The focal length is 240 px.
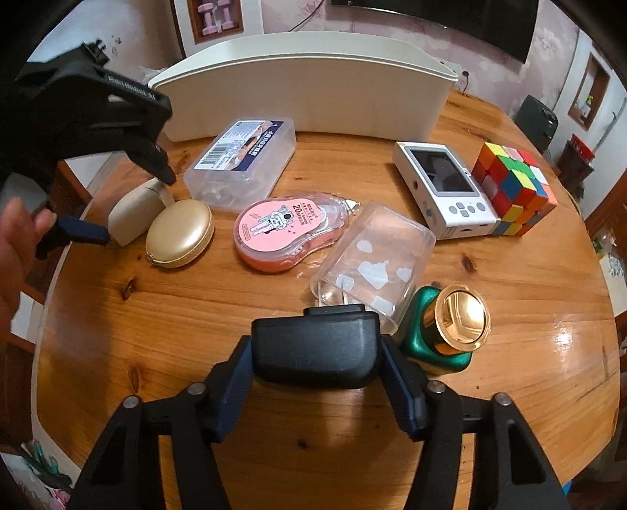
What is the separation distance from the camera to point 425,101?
15.0 centimetres

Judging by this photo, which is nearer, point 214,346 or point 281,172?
point 214,346

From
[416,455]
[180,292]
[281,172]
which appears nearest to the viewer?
[416,455]

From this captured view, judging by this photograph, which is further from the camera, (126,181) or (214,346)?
(126,181)

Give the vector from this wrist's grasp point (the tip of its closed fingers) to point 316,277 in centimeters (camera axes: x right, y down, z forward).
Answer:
(-0.1, -3.6, 0.4)

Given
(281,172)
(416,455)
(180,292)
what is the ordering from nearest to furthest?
(416,455)
(180,292)
(281,172)

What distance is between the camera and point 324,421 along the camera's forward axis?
0.10 meters

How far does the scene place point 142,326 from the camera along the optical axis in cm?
12.4

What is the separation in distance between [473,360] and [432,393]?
0.07 meters

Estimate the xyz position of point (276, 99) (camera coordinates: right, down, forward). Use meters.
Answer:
(-0.035, -0.155, 0.168)

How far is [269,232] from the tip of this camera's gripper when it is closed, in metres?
0.07

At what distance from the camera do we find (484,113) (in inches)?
10.99

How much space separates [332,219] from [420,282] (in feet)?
0.21

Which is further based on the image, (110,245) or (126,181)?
(126,181)

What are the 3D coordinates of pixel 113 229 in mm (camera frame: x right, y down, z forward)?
(-156, -37, 135)

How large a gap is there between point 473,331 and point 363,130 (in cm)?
19.5

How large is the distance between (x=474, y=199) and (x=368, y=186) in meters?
0.08

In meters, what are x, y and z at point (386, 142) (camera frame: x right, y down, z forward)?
(0.067, -0.130, 0.201)

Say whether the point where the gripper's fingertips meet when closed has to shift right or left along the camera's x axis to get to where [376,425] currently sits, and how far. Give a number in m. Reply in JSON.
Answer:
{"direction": "right", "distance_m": 0.029}

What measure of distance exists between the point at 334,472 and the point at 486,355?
4.35 inches

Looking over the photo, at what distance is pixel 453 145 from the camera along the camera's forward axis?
209 mm

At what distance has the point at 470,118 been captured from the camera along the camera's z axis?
0.26 meters

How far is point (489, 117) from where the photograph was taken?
0.27 meters

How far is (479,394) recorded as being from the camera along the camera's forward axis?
0.11 meters

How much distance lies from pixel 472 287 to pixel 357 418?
10.8 centimetres

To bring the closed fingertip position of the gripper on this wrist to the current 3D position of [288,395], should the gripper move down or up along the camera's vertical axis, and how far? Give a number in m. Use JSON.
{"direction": "down", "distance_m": 0.023}

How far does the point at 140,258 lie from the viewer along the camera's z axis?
5.76 inches
